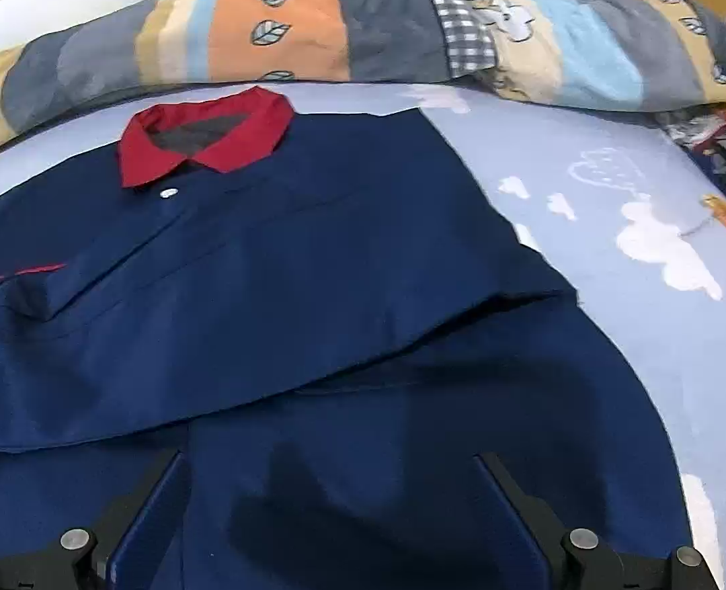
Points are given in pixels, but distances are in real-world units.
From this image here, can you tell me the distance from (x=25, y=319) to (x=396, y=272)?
0.24 meters

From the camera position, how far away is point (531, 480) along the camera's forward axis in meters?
0.17

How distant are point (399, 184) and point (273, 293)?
12.9cm

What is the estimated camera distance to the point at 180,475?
0.313 ft

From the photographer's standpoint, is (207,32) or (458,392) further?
(207,32)

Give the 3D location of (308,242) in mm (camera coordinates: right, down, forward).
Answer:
(-34, -33, 259)

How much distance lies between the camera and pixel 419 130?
369 millimetres

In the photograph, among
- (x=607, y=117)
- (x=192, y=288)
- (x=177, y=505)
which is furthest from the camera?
(x=607, y=117)

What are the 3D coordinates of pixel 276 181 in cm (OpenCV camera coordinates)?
(-6.5, -8.9, 31.1)

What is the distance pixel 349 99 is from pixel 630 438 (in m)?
0.42

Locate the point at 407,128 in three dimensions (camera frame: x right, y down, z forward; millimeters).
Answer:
(45, -160, 374)

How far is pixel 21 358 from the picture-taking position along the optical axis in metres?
0.18

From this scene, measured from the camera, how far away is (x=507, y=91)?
46.8cm

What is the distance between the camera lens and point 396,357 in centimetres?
20.9

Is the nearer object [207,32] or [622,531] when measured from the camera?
[622,531]

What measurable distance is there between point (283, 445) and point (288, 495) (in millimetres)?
24

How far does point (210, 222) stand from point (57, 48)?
0.41 m

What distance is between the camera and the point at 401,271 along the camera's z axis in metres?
0.24

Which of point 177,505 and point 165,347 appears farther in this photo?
point 165,347

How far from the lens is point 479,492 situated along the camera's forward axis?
0.328 ft

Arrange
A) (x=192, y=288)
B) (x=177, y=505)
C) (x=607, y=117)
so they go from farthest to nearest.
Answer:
(x=607, y=117) > (x=192, y=288) > (x=177, y=505)

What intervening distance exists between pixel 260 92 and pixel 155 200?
173 mm

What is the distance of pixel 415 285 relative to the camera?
0.23 meters
